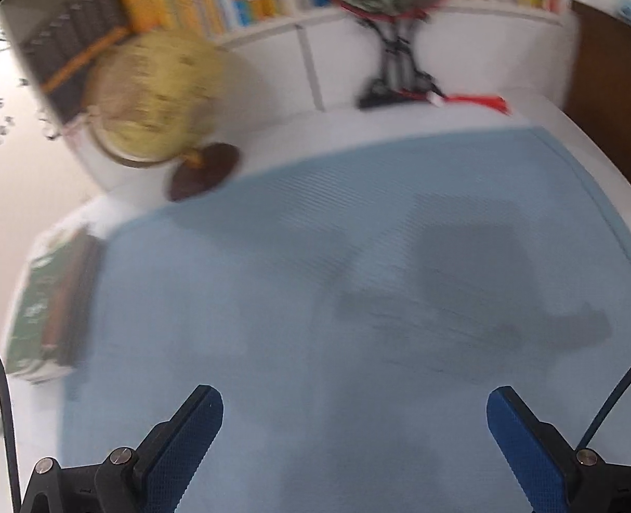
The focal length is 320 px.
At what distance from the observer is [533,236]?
0.921ft

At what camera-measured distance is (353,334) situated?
0.26m

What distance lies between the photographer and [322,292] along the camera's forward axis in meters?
0.29

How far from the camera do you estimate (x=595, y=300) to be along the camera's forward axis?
22.2 cm

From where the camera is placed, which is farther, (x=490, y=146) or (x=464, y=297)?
(x=490, y=146)

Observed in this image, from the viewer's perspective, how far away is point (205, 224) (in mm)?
397

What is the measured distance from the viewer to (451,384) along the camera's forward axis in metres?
0.22

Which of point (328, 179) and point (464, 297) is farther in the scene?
point (328, 179)

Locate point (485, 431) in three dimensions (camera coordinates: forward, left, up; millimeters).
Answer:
(188, -125, -129)

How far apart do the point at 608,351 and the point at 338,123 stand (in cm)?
47.9

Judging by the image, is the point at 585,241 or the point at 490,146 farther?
the point at 490,146

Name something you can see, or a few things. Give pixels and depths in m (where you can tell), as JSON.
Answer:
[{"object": "pale blue quilted mat", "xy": [304, 287], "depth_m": 0.302}, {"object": "white worktop", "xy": [34, 426]}]

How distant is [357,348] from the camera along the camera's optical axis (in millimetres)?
255

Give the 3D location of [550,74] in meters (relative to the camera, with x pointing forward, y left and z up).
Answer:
(0.432, -0.444, 0.387)

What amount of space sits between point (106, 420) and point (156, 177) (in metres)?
0.43

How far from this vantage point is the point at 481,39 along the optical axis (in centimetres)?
40.4

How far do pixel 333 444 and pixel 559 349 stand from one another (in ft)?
0.68

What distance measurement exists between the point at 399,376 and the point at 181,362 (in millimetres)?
208
